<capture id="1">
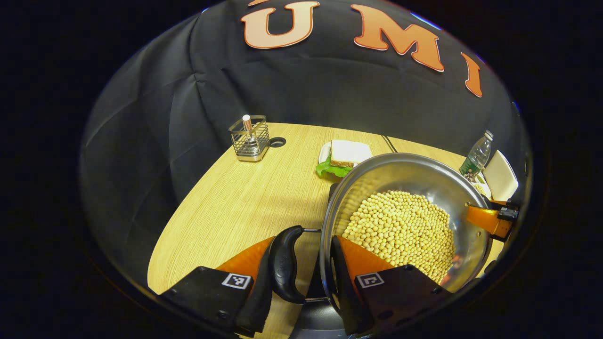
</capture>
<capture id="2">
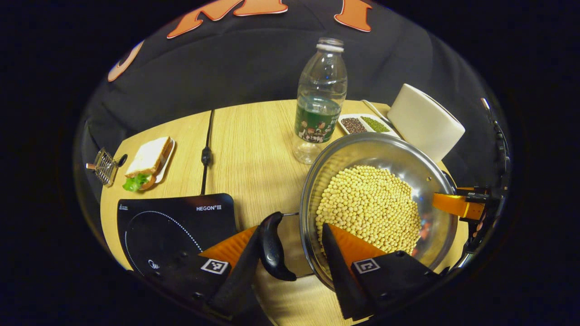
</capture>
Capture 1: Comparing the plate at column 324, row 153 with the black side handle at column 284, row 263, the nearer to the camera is the black side handle.
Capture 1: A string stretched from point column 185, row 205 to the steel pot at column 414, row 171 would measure 42.1 centimetres.
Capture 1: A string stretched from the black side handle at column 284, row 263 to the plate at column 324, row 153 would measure 26.1 centimetres.
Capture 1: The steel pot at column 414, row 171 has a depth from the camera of 18.5 centimetres.
